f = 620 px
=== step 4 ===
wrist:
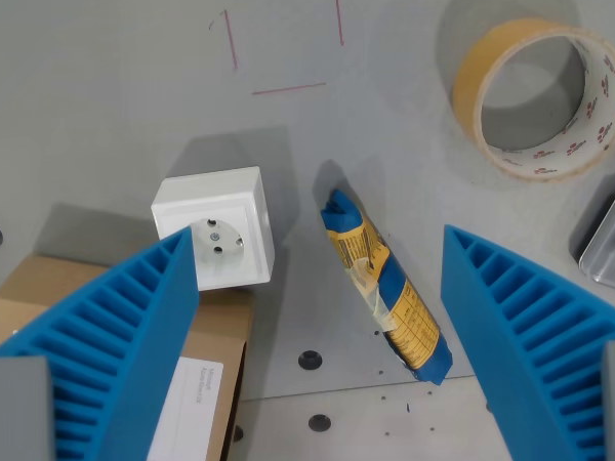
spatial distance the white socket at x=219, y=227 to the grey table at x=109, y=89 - 106 millimeters.
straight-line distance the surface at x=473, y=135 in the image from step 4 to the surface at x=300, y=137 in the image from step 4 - 106 millimeters.
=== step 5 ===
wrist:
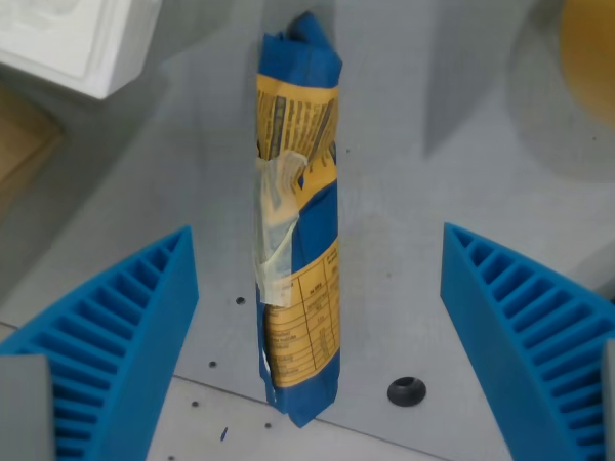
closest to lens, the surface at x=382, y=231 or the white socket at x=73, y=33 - The white socket at x=73, y=33.
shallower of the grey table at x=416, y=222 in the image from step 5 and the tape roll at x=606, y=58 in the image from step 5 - The tape roll.
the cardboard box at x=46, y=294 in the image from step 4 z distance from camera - 385 millimeters.
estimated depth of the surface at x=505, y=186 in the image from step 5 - 242 millimeters.
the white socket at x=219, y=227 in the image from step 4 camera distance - 380 millimeters.
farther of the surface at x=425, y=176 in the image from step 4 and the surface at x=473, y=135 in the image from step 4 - The surface at x=425, y=176 in the image from step 4.
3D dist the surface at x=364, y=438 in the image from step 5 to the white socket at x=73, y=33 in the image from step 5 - 219 millimeters.
